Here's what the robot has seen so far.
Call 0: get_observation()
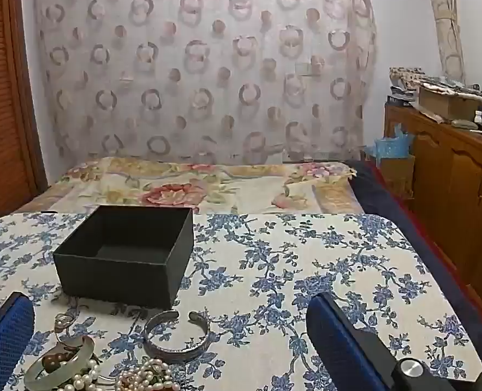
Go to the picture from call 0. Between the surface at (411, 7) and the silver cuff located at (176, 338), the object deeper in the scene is the surface at (411, 7).
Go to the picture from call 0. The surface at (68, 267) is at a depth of 12.2 inches.
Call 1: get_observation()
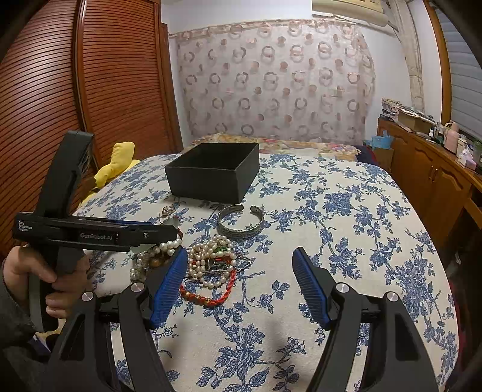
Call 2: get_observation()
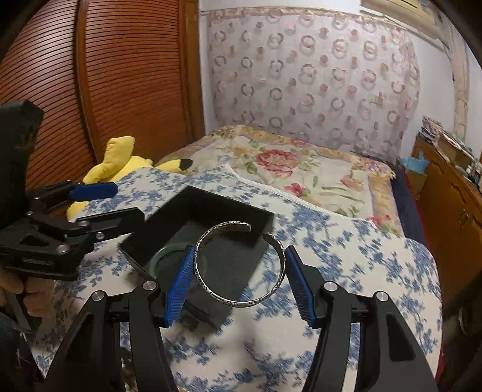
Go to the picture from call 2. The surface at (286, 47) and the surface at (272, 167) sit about 56.0 inches from each other.
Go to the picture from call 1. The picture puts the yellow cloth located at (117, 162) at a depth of 24.1 inches.
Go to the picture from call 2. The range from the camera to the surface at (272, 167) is 38.0 inches.
